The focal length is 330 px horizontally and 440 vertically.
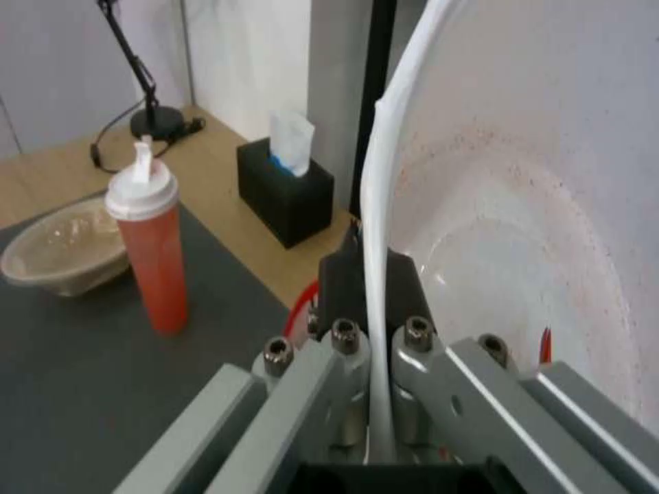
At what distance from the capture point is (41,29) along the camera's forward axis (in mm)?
1073

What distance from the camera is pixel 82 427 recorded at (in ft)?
1.417

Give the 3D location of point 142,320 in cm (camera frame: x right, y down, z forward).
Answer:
(-31.0, 9.0, 54.5)

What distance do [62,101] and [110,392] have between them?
1110mm

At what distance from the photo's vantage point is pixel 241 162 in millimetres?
739

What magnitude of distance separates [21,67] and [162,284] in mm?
1073

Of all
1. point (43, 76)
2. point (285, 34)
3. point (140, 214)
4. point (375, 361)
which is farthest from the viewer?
point (43, 76)

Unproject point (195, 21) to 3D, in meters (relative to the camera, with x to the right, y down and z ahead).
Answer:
(-0.410, -0.515, 1.005)

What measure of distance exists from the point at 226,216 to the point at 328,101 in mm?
338

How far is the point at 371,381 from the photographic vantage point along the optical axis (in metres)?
0.100

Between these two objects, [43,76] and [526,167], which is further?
[43,76]

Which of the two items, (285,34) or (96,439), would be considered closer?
(96,439)

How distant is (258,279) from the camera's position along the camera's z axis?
2.071 feet

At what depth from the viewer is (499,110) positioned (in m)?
0.170

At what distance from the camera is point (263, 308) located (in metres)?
0.588

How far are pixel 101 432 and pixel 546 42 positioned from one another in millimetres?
547

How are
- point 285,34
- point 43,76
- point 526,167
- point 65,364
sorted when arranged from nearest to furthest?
point 526,167 < point 65,364 < point 285,34 < point 43,76

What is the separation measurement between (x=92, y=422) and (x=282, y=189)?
0.412 metres

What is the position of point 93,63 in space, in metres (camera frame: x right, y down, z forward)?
(-0.868, -0.504, 1.203)

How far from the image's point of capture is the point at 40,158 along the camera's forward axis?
810mm

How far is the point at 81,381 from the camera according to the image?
470 millimetres

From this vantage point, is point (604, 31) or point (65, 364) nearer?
point (604, 31)

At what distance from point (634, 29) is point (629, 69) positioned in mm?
13
